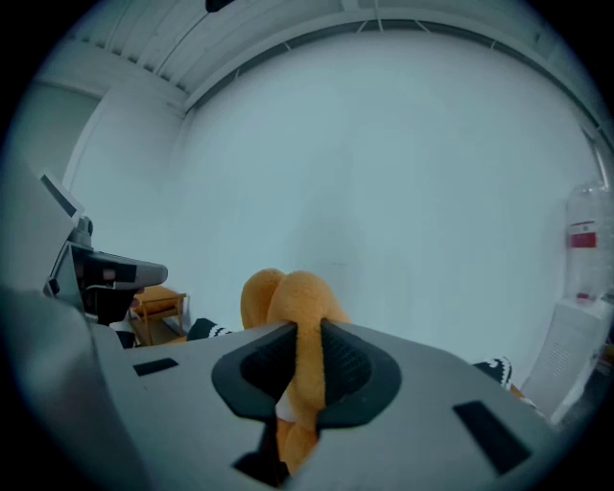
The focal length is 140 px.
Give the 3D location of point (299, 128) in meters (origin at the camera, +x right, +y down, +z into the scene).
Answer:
(-0.052, -0.534, 0.537)

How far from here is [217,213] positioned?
2.274 feet

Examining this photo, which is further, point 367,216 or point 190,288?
point 190,288

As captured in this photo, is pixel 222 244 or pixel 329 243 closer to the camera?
pixel 329 243

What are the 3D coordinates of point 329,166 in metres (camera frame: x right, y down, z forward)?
(0.065, -0.299, 0.488)

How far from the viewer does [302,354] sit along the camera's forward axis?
0.308ft

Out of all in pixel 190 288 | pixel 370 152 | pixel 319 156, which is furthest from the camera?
pixel 190 288

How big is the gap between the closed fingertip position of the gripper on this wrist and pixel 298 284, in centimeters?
2.6

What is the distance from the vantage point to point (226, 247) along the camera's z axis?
656 mm

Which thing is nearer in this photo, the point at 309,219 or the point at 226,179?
the point at 309,219

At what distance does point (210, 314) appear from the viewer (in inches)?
27.77

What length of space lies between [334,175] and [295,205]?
0.182 m

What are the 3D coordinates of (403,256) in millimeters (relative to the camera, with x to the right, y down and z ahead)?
(278, 25, 400)

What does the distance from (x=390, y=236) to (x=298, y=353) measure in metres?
0.424

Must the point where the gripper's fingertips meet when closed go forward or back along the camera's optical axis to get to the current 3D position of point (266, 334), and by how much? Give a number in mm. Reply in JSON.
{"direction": "back", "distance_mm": 26}

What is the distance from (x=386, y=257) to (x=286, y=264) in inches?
13.62

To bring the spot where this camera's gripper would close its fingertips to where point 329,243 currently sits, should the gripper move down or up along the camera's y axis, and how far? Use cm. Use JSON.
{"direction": "up", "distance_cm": 7.1}

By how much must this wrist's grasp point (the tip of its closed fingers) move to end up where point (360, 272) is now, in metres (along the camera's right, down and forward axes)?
(0.161, 0.024, 0.338)

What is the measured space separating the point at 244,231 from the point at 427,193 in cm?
71.9

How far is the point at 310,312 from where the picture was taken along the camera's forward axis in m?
0.101

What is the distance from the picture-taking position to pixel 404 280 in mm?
396

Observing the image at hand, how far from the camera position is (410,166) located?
390mm

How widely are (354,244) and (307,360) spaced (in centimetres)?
39.9

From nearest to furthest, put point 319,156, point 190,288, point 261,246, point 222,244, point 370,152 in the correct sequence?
point 370,152 → point 319,156 → point 261,246 → point 222,244 → point 190,288

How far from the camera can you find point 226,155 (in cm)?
69.9

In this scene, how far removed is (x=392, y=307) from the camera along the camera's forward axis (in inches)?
15.91

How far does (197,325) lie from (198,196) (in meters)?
0.806
